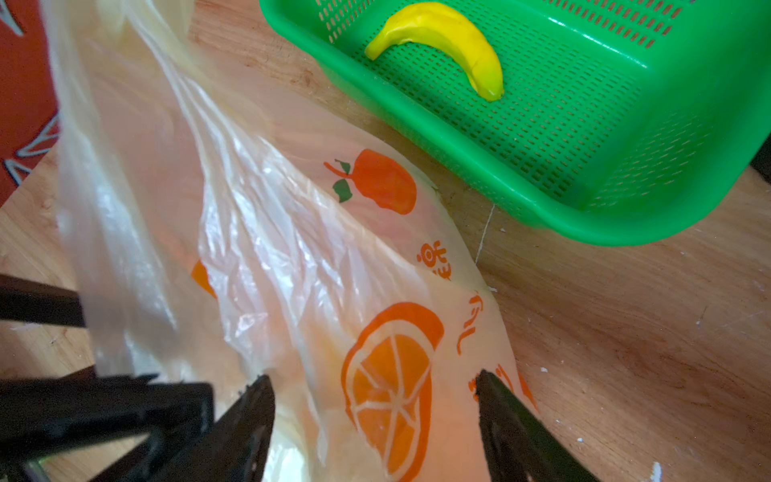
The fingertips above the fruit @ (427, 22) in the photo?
No.
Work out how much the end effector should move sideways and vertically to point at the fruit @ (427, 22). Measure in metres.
Right 0.057 meters and up 0.145 meters.
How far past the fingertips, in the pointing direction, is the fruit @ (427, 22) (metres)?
0.284 meters.
